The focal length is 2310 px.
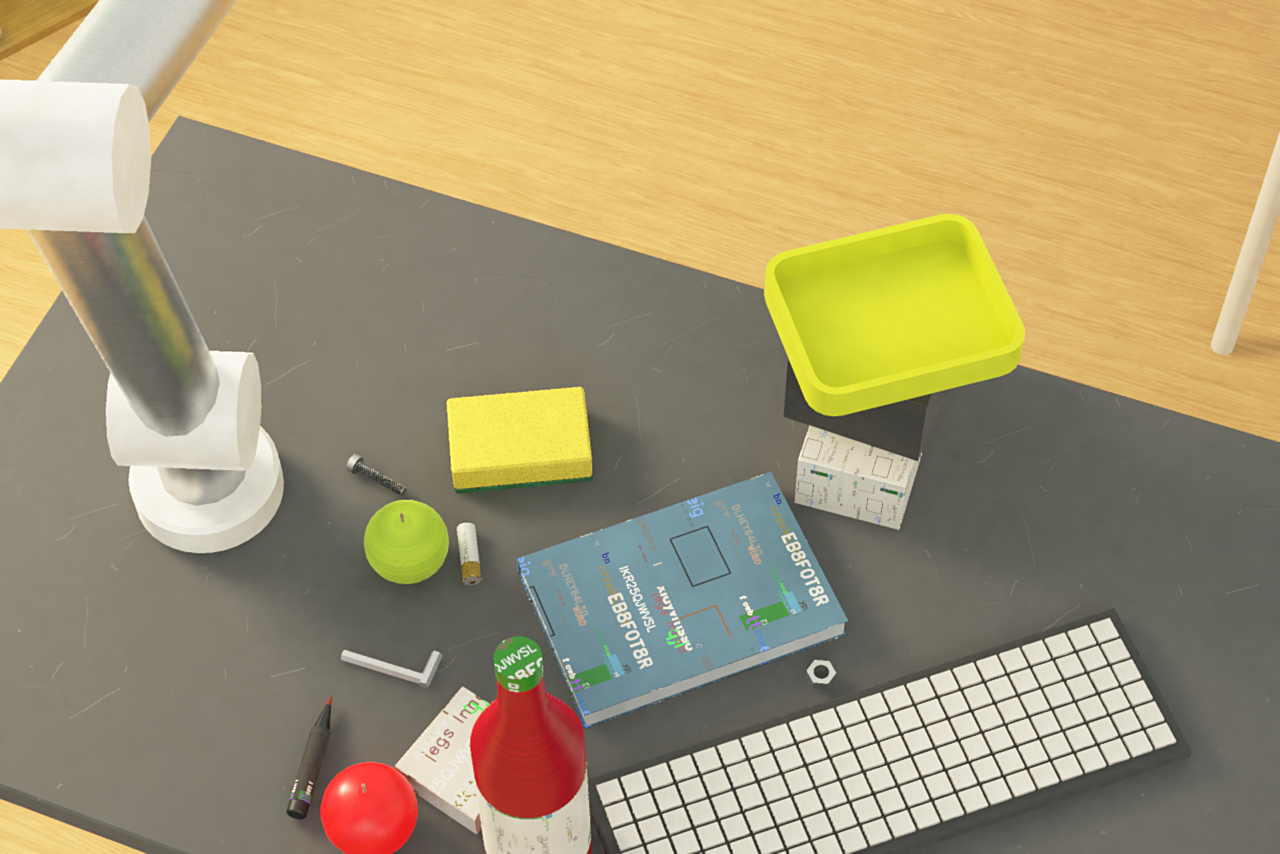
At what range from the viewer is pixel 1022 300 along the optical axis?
114.46 inches

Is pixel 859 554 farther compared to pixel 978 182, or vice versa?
pixel 978 182

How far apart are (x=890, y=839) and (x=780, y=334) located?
38.9 centimetres

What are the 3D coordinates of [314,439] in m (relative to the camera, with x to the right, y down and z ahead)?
(-0.266, 0.010, 1.887)

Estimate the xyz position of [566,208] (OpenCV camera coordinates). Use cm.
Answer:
(-9.6, -28.4, 300.0)

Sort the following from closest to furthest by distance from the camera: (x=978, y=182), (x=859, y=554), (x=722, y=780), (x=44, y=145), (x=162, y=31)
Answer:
(x=44, y=145) → (x=162, y=31) → (x=722, y=780) → (x=859, y=554) → (x=978, y=182)

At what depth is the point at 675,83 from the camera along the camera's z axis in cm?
312.2

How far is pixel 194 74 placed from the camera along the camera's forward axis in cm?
314.0

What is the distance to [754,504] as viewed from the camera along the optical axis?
182.1cm

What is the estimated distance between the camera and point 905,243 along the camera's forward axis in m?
1.81

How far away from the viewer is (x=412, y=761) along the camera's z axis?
5.553 ft

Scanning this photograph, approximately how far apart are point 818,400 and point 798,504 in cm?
15.3

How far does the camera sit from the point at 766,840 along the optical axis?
1.66 m

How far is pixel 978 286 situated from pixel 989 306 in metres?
0.02

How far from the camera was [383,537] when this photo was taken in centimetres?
176.7

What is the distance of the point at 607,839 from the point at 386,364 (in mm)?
475
